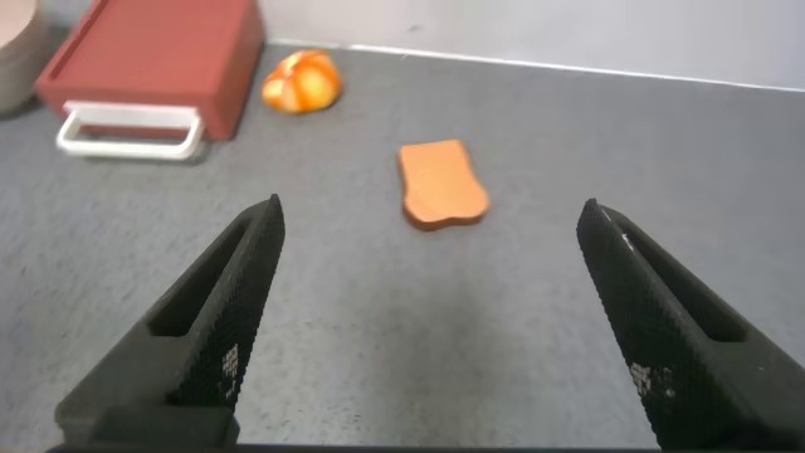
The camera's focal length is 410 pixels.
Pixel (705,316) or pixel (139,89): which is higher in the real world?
Pixel (705,316).

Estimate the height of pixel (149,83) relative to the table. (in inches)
3.1 inches.

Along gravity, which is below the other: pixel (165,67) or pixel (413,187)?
Pixel (413,187).

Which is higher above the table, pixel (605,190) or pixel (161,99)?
Pixel (161,99).

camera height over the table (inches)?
15.5 inches.

